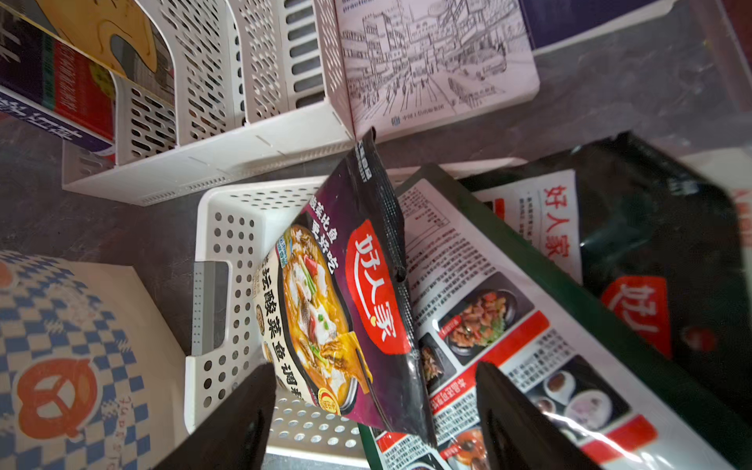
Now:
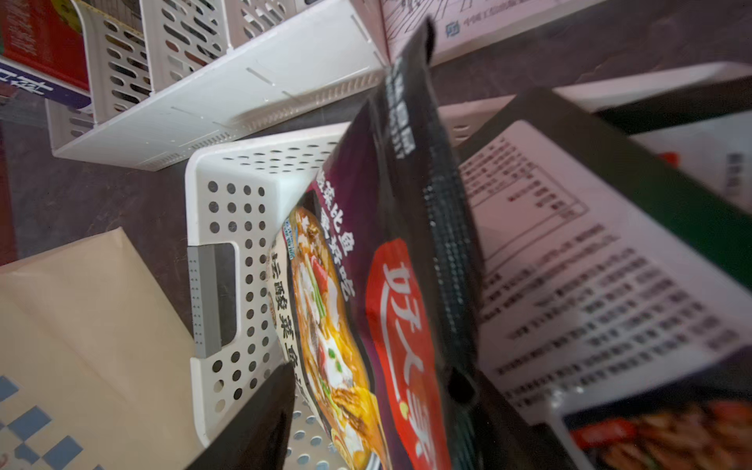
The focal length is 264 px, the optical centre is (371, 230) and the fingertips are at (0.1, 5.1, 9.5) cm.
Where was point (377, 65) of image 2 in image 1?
[347, 138]
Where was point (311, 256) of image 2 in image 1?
[304, 255]
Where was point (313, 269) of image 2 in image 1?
[305, 264]
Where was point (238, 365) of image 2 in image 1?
[224, 367]
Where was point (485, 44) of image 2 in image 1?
[416, 131]
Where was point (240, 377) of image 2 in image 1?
[225, 379]
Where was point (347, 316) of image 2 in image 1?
[332, 283]
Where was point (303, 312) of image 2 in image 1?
[294, 303]
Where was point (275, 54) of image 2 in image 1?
[278, 129]
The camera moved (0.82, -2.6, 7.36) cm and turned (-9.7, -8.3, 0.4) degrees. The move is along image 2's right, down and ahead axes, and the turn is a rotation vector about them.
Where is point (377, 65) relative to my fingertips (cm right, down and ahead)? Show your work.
In image 1: (347, 138)
Lens distortion: small
With the camera's turn undone = (347, 138) rotated by (9.7, 8.3, -0.4) degrees = (384, 85)
Disparity in y = 85 − 65 = 20 px
Pixels from centre = 85 − 230 = -145 px
Depth = (focal length × move down − pixels from centre × move ahead) / disparity = (264 × (-2.6) − (-145) × 7.36) / 20 = (-686.4 − (-1067.2)) / 20 = 380.8 / 20 = 19.0 cm
Right of the camera ≈ 0.5 cm
Down from the camera ≈ -11.0 cm
Offset = (right, down, depth) − fingertips = (0.5, -11.0, 19.0) − (0.1, 5.1, 9.5) = (0.4, -16.1, 9.5) cm
Between the fingers? no
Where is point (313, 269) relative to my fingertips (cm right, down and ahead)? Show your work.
In image 1: (305, 264)
Lens distortion: small
With the camera's turn undone = (305, 264) rotated by (9.7, 8.3, -0.4) degrees = (345, 219)
Disparity in y = 219 − 269 = -50 px
Pixels from centre = 219 − 230 = -11 px
Depth = (focal length × move down − pixels from centre × move ahead) / disparity = (264 × (-2.6) − (-11) × 7.36) / (-50) = (-686.4 − (-80.96)) / (-50) = -605.44 / (-50) = 12.1 cm
Right of the camera = (x − centre x) × depth / focal length = (313 − 371) × 12.1 / 264 = -2.7 cm
Down from the camera = (y − centre y) × depth / focal length = (269 − 230) × 12.1 / 264 = 1.8 cm
Offset = (right, down, depth) − fingertips = (-2.7, 1.8, 12.1) − (0.1, 5.1, 9.5) = (-2.8, -3.3, 2.6) cm
Between the fingers? no
